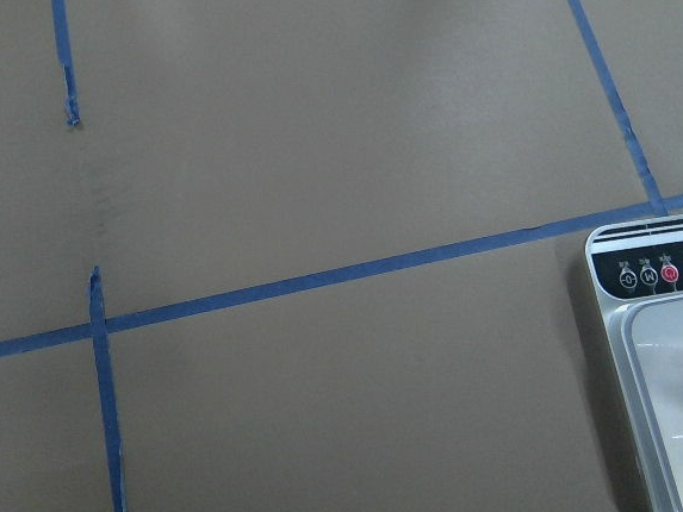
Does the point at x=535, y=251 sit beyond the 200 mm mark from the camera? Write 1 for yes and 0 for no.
1
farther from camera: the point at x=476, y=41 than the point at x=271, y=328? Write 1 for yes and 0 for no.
1
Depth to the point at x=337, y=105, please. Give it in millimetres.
Close to 413 mm.
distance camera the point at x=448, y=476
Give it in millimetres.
Roughly 353 mm from the viewpoint.
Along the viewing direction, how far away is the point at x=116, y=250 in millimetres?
I'd say 379 mm.
